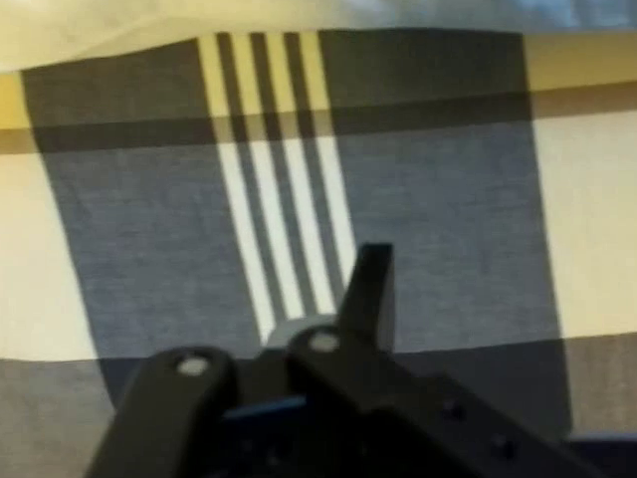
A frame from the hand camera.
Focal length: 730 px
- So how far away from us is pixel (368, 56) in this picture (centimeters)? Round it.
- The camera is 21 centimeters from pixel (368, 56).
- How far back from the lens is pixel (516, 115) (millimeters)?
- Somewhere near 209 millimeters.
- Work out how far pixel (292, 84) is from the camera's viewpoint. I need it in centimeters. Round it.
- I'd estimate 22 centimeters.
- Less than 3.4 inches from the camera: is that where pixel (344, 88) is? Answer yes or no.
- no
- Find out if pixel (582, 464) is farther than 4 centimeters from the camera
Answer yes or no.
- yes
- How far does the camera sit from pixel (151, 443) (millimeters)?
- 100 millimeters.
